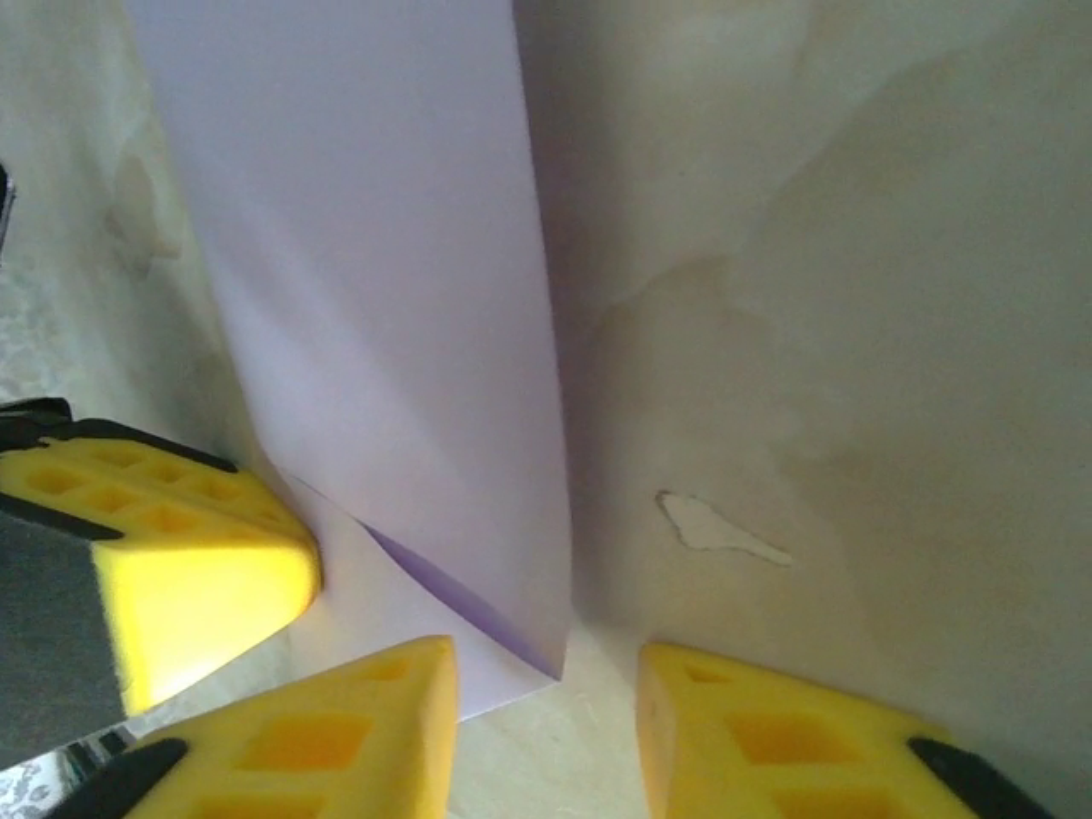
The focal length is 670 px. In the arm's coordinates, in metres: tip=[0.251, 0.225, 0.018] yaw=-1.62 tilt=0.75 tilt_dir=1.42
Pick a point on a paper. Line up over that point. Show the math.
Paper: at (347, 137)
Where the gripper would land: (585, 643)
Offset right in the image: about -0.043 m
Offset up in the image: about 0.069 m
Image right, in the arm's axes = (cos(yaw), sin(yaw)) = (cos(-1.62), sin(-1.62)) = (-0.049, -0.999)
Image up, in the arm's axes = (-sin(yaw), cos(yaw)) = (0.999, -0.049)
Move = offset right * image right + offset up * image up = -0.043 * (-0.049, -0.999) + 0.069 * (0.999, -0.049) = (0.071, 0.040) m
New position = tip + move = (0.251, 0.225) + (0.071, 0.040) = (0.322, 0.265) m
Length of the move = sqrt(0.071^2 + 0.040^2) = 0.081 m
Lined up to begin with (within 0.02 m)? 0.081 >= 0.02, so no
